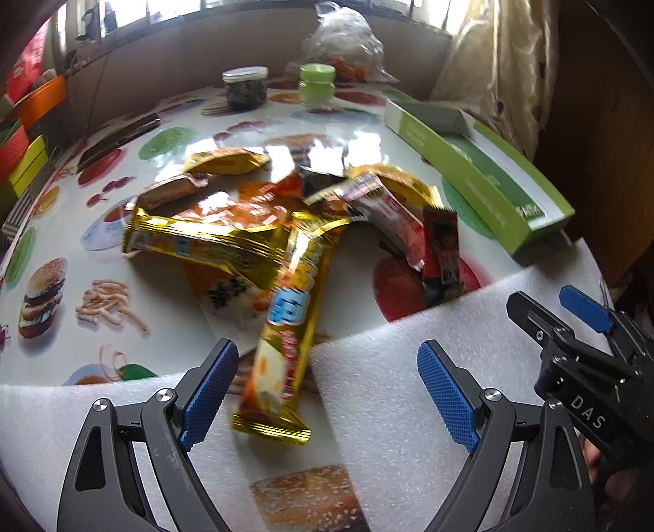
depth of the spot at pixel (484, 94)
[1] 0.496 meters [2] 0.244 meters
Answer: 1
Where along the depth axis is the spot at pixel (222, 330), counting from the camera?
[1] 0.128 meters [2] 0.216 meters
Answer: 1
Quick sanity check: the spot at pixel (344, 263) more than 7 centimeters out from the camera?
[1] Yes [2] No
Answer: 1
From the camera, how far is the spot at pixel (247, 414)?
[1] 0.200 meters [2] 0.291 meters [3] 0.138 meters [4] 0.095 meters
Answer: 4
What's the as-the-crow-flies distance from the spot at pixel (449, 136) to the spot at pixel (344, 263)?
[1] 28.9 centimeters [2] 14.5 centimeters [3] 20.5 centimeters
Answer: 1
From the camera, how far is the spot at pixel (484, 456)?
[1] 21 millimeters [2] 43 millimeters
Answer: 2
